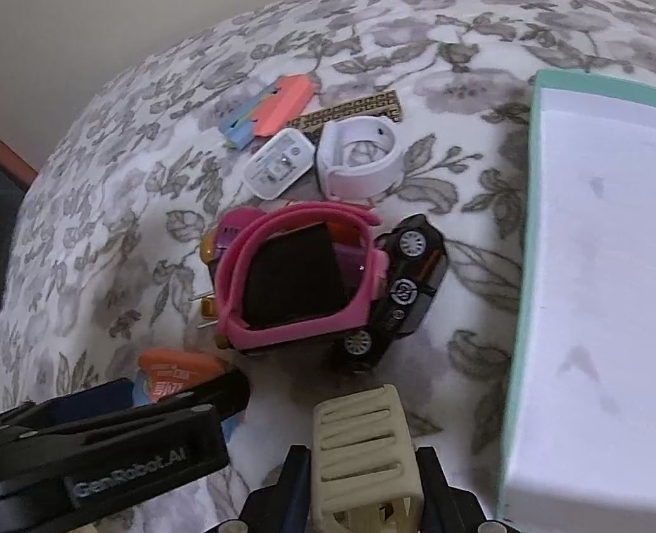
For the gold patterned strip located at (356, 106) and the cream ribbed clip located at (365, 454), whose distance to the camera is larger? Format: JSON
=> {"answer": "gold patterned strip"}
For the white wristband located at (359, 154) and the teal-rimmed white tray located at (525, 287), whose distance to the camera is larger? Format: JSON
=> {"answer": "white wristband"}
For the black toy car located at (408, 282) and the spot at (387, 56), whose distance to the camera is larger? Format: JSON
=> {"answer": "spot at (387, 56)"}
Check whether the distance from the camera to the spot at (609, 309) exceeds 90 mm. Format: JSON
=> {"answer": true}
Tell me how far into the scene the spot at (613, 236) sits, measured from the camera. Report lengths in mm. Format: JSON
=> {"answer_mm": 148}
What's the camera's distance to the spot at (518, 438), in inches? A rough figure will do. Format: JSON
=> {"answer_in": 5}
